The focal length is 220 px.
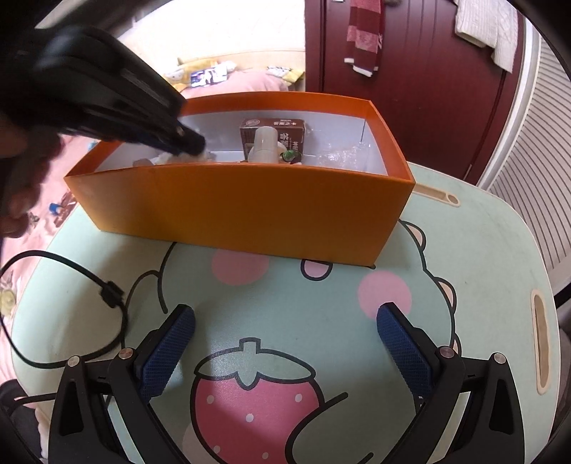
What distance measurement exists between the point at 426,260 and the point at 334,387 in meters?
0.111

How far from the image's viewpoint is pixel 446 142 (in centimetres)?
61.3

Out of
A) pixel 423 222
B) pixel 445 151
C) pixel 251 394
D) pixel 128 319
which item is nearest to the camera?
pixel 251 394

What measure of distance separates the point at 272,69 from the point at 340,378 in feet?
2.876

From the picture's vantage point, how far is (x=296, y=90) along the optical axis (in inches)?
28.12

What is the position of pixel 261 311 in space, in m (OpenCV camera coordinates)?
(-0.014, 0.040, 0.120)

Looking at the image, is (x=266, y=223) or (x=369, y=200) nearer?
(x=369, y=200)

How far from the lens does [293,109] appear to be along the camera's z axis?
171 mm

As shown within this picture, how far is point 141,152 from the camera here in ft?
0.647

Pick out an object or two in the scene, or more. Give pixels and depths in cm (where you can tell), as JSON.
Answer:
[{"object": "black cable", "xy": [110, 296]}, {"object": "worktop", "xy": [464, 257], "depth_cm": 14.0}]

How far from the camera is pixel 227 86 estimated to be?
55.0 centimetres

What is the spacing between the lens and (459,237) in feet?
0.503

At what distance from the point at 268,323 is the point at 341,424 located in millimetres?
70

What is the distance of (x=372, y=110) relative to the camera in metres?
0.142

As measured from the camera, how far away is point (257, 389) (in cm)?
9.2

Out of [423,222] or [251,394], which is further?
[423,222]

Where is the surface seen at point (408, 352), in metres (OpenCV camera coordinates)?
(0.052, 0.047, 0.074)

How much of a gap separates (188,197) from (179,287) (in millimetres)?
60
